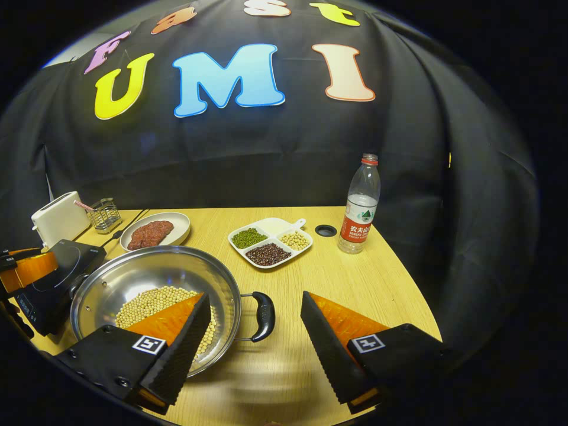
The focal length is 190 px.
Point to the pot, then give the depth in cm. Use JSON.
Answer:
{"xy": [154, 272], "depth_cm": 27.8}

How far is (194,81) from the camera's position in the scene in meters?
0.426

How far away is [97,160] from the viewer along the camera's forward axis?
50.3cm

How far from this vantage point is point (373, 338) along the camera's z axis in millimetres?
68

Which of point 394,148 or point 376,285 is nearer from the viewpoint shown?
point 376,285

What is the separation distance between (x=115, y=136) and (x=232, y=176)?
0.543 metres

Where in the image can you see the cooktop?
(53, 290)

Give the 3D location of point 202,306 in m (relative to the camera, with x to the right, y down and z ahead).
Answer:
(-0.056, 0.077, 0.113)

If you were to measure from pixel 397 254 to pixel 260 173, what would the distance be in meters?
0.683

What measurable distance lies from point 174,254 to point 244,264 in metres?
0.143

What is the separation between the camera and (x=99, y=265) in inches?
10.31

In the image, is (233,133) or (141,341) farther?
(233,133)

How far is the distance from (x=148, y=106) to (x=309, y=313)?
779 millimetres

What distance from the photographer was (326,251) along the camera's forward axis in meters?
0.413

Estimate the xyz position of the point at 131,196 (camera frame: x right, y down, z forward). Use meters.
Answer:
(-0.643, -0.089, 0.615)

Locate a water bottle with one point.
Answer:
(361, 204)

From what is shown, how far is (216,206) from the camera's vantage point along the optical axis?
653 mm

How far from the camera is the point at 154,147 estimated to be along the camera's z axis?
0.528 metres

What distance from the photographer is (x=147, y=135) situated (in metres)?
0.499

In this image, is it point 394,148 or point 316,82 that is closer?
point 316,82
